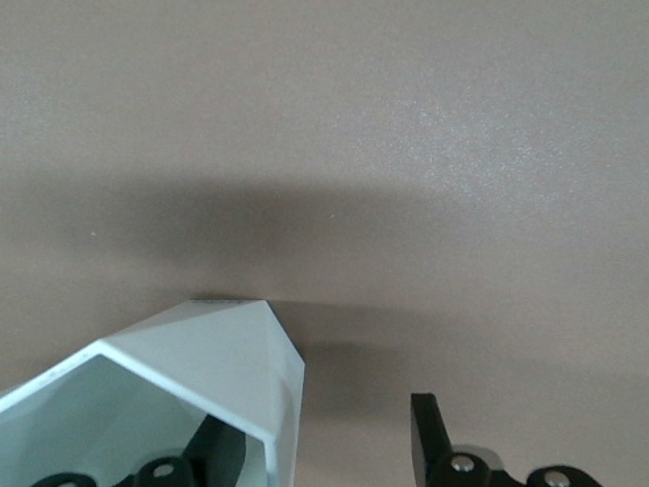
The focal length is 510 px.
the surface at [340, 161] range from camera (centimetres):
19.8
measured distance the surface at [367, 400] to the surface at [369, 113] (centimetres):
11.6
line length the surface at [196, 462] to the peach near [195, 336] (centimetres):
Not in frame
